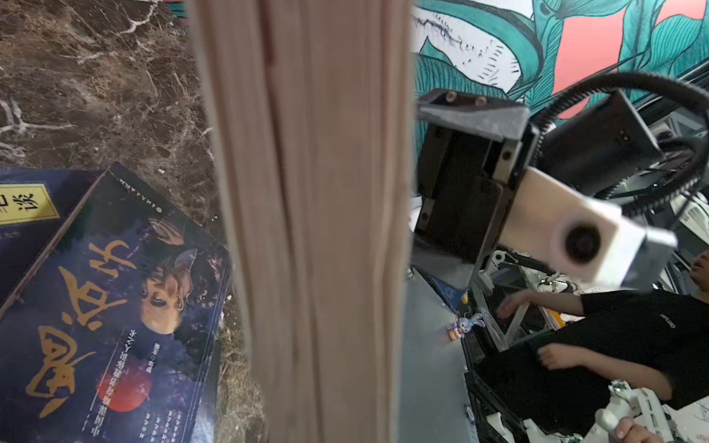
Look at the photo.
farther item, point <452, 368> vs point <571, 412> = point <571, 412>
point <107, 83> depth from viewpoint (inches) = 15.6
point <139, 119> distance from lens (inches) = 16.1
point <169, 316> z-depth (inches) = 11.2
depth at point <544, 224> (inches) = 8.3
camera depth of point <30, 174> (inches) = 10.4
